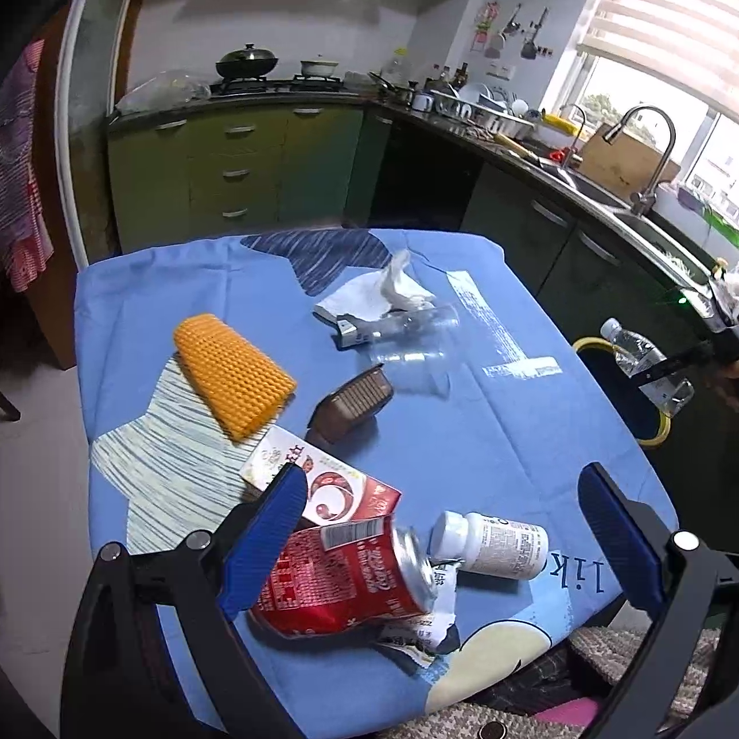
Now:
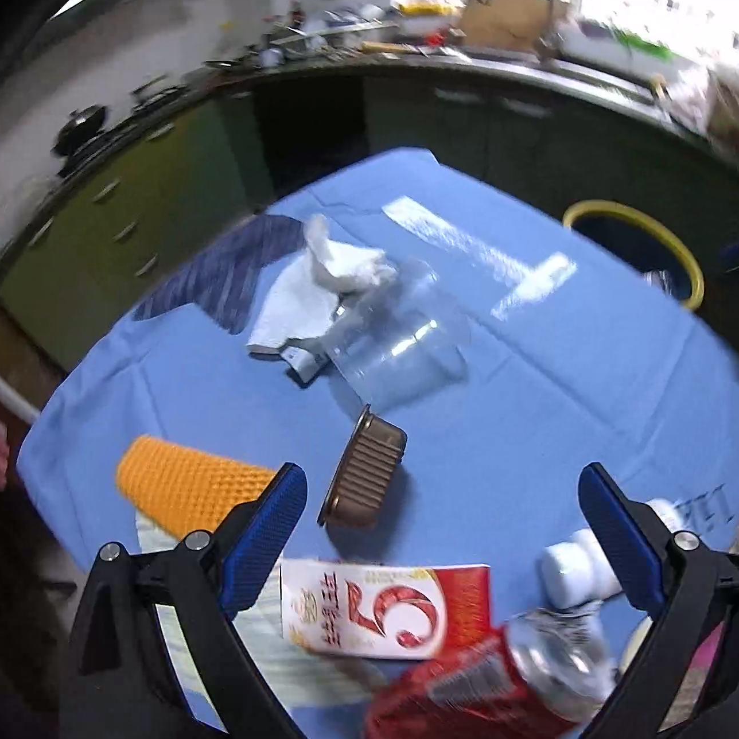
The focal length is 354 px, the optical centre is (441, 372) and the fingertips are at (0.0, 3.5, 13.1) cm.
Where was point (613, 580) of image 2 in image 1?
[476, 557]
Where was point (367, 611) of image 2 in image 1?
[309, 480]
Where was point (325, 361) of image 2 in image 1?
[361, 341]
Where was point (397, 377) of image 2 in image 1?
[401, 373]
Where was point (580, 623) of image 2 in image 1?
[439, 567]
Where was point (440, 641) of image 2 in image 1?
[343, 522]
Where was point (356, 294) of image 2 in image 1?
[403, 311]
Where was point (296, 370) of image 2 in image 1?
[341, 336]
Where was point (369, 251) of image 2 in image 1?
[424, 291]
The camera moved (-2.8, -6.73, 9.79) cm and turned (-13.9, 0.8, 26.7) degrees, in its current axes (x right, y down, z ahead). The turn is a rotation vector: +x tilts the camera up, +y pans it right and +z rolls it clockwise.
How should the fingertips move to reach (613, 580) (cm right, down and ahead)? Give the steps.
Match in image 1: (476, 557)
Lens distortion: too large to triangulate
Estimated depth: about 15.0 cm
Right of the camera: about 9.3 cm
Down from the camera: about 11.3 cm
From the fingertips = (right, down, depth) - fingertips = (9.3, 11.3, 15.0) - (0.0, 3.5, 13.1) = (9.3, 7.8, 1.9) cm
If I closed now, would that point be between the fingertips? no
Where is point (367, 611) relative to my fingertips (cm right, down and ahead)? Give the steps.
Match in image 1: (309, 480)
Lens distortion: too large to triangulate
Estimated depth: about 14.7 cm
Right of the camera: about -3.8 cm
Down from the camera: about 12.2 cm
From the fingertips = (right, down, depth) - fingertips = (-3.8, 12.2, 14.7) - (0.0, 3.5, 13.1) = (-3.8, 8.7, 1.6) cm
If I closed now, would that point be between the fingertips? no
